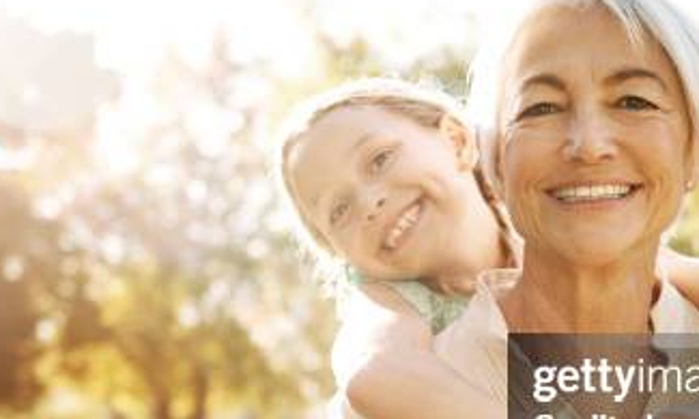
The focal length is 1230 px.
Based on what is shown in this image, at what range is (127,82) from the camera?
30933mm

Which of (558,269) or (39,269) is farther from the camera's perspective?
(39,269)

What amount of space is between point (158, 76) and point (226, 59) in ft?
6.04

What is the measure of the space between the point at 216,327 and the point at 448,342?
29887 mm

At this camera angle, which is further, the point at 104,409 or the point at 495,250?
the point at 104,409

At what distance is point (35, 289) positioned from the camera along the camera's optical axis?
31.3 m

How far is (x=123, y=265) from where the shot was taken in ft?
106

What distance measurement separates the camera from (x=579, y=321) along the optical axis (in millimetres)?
1872

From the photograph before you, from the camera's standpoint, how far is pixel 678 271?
203cm

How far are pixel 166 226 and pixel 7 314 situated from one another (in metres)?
4.41

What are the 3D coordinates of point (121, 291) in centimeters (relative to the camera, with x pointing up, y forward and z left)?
(-217, 3274, 604)

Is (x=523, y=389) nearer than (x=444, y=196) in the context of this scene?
Yes

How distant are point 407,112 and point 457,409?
1.07 m

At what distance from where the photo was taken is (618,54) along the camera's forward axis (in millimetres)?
1677

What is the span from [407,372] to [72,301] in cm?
3216

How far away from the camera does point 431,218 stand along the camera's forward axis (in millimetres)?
2531

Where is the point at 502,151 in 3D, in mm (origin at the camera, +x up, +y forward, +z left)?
(86, 1811, -225)

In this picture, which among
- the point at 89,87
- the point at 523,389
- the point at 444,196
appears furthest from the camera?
the point at 89,87

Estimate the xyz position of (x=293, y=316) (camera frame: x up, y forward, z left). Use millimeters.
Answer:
(-2537, 28941, 1317)

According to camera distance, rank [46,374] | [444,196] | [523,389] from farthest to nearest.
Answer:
[46,374] > [444,196] > [523,389]

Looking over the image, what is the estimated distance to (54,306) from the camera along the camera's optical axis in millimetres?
32593

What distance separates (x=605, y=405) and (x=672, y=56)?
52cm

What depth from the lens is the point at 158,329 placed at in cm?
3219
